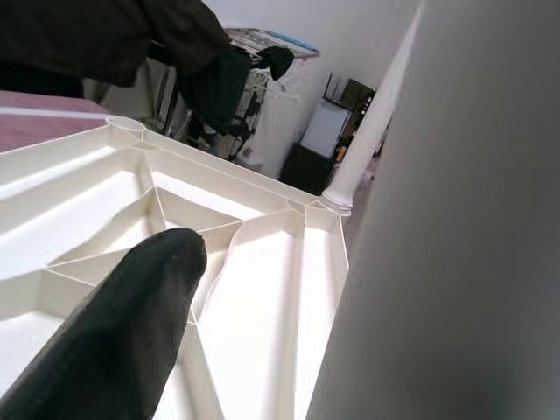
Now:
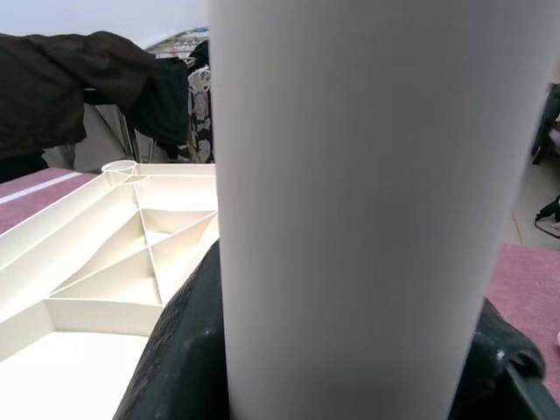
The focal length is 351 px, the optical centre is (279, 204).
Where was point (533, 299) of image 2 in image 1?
out of view
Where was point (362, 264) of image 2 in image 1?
out of view
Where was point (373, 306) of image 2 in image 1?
out of view
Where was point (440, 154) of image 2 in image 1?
out of view
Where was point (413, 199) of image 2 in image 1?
out of view
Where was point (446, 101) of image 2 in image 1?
out of view
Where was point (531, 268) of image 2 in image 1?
out of view
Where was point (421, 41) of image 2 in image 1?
out of view
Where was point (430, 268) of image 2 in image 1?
out of view
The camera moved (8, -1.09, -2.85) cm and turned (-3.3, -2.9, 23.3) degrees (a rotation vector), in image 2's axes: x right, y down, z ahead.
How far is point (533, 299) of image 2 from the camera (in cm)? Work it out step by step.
Same point in image 1: out of view, so can't triangulate
Depth ~ 31.6 cm
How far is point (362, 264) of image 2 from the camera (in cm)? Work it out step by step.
Same point in image 1: out of view, so can't triangulate
Depth ~ 4.9 cm
